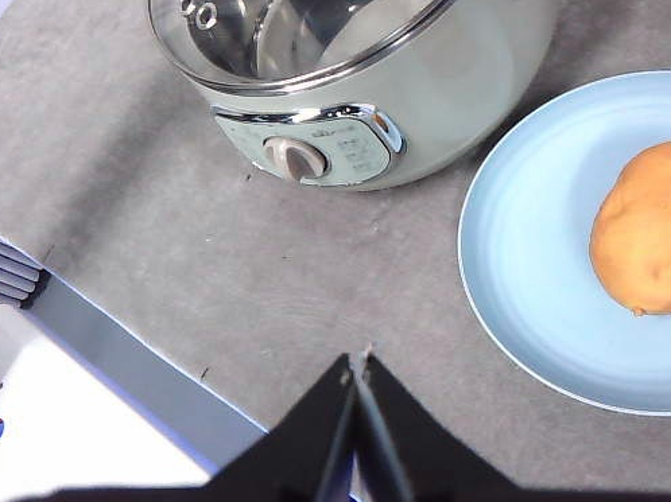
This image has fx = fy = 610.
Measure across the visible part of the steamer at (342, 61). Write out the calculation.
Actual size ≈ 22.7 cm
Opposite edges: (171, 61), (542, 61)
Apparent size = 542 - 171 = 371 px
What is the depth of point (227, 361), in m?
0.436
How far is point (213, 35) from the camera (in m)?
0.411
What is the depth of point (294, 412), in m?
0.100
